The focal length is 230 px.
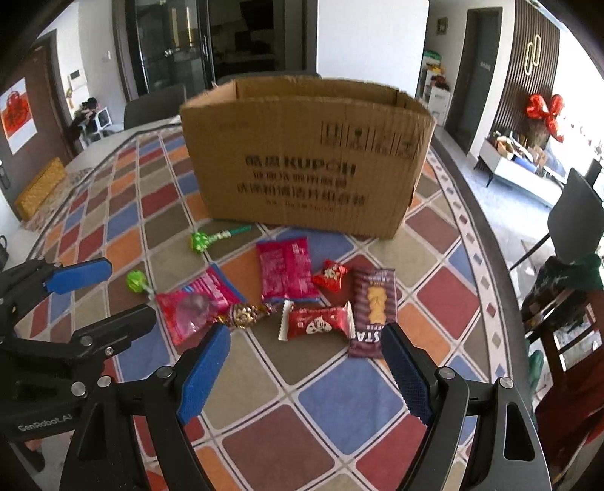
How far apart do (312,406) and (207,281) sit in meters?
0.146

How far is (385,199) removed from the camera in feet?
0.699

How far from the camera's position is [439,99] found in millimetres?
2330

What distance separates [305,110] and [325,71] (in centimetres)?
130.0

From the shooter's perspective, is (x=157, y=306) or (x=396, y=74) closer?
(x=157, y=306)

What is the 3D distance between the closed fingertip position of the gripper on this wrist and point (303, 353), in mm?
74

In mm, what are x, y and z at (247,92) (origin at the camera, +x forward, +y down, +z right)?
(260, -236, -83)

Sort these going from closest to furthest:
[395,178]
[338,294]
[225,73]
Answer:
[395,178] → [338,294] → [225,73]

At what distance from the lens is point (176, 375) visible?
6.8 cm

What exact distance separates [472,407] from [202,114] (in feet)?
0.861

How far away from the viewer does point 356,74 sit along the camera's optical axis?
100.3 cm

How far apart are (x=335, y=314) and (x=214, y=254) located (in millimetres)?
152

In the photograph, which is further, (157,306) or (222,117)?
(157,306)

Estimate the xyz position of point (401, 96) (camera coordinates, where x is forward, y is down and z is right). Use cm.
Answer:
(22.5, -21.0, 12.3)

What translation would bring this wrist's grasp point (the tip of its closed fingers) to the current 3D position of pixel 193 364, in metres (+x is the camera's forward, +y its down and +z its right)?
(-0.053, 0.004, -0.044)

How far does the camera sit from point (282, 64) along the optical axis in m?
1.167

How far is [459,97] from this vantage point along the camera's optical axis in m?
2.095

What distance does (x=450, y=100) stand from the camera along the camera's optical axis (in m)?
2.261

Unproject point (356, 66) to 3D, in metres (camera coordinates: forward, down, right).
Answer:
(0.960, -1.098, 0.293)

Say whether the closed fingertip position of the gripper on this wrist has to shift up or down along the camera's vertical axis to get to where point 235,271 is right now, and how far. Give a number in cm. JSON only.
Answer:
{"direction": "up", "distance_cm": 2.4}

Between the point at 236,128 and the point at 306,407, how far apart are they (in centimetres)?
24.2

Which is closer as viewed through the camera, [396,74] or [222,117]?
[222,117]

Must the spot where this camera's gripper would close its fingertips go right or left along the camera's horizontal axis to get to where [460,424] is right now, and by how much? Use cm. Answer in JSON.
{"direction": "right", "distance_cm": 4.4}

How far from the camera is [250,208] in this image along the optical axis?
25.4cm

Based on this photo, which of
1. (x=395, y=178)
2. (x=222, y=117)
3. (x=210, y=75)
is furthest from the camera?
(x=210, y=75)

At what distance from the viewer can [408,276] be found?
9.26 inches

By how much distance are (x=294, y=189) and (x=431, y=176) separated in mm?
287
